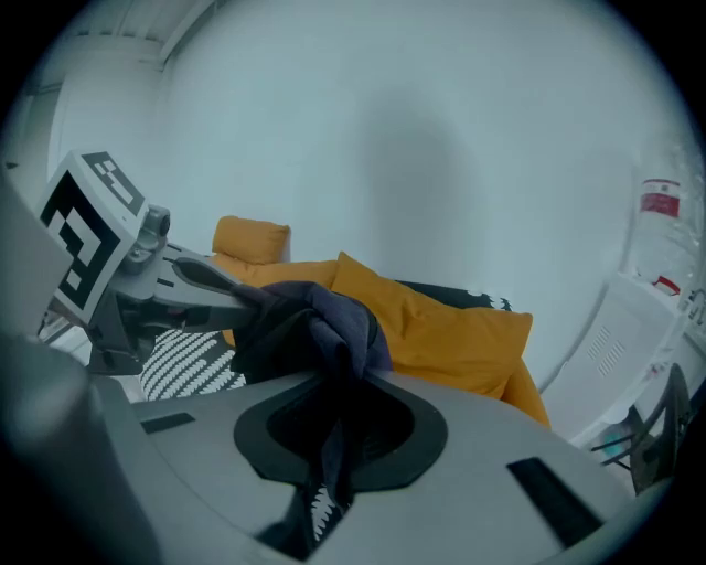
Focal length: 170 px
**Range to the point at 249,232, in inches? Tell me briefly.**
The camera is 21.5 inches from the point at 249,232.

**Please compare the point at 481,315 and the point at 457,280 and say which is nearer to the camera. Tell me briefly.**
The point at 481,315 is the nearer one.

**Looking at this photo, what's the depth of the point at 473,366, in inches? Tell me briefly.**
The point at 473,366 sits about 10.4 inches away.

